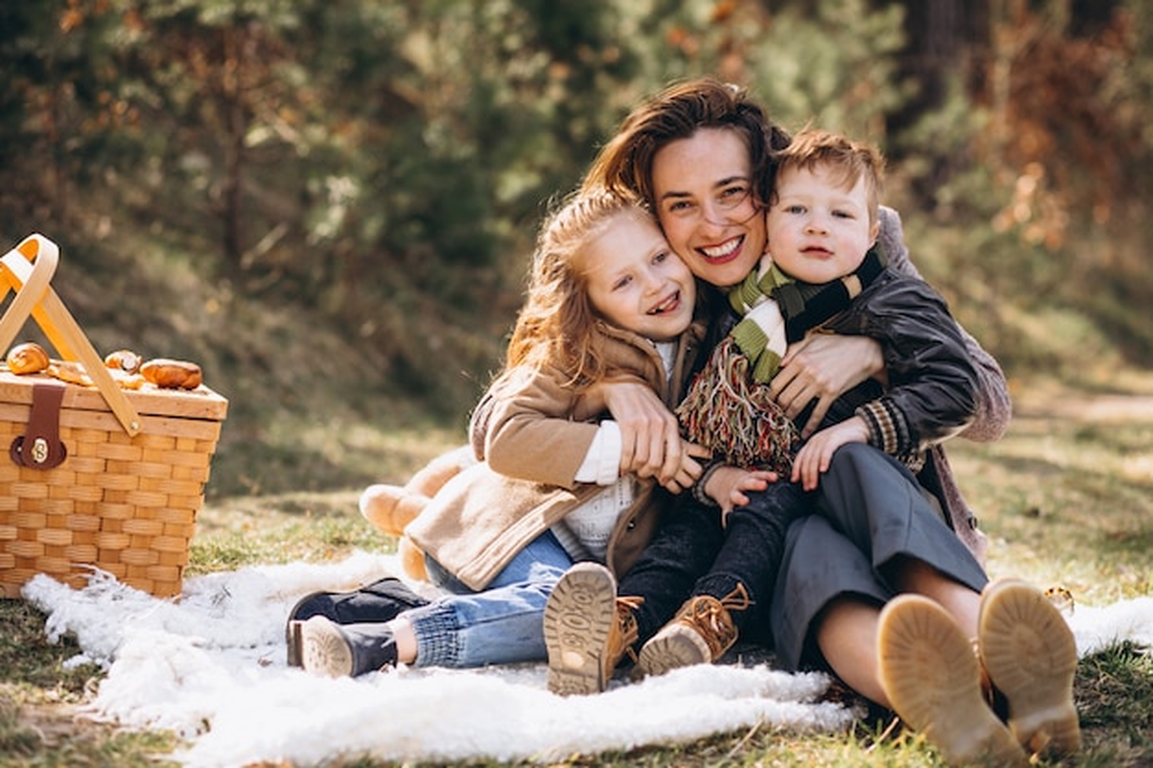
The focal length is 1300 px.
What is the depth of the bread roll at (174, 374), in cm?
334.4
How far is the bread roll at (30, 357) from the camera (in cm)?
325.6
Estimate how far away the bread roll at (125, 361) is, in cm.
345.1
